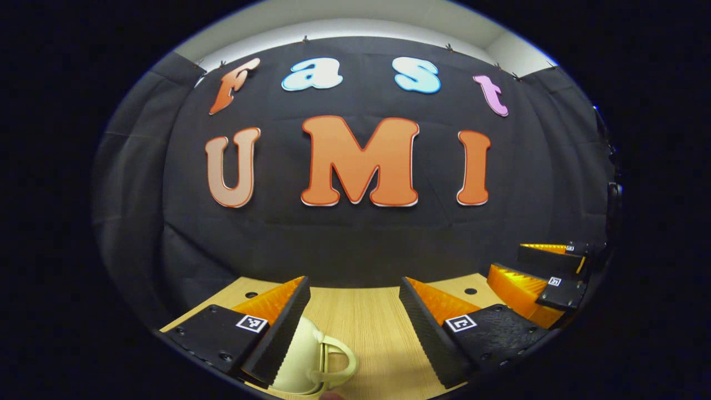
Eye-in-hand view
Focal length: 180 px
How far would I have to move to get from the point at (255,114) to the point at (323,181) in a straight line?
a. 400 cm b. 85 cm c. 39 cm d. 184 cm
c.
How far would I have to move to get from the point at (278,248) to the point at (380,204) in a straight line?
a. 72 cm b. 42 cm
b.
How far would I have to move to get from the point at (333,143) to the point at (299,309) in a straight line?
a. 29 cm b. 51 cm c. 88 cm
b.
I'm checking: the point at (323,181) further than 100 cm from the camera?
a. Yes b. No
b.
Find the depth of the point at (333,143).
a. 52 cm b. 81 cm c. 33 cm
a.
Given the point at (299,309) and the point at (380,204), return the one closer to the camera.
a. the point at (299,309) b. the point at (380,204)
a.
